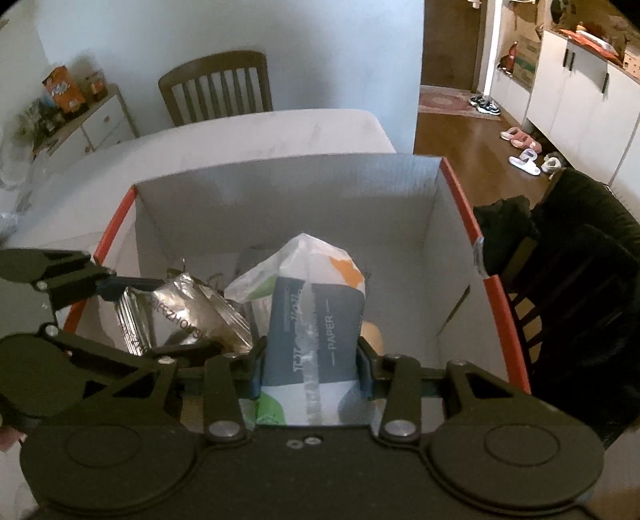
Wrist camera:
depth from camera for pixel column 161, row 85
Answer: 90.1 cm
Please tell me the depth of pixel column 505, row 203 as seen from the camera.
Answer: 49.7 cm
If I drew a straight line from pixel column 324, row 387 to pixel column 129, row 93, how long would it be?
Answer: 145.5 cm
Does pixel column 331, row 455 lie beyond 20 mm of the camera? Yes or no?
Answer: Yes
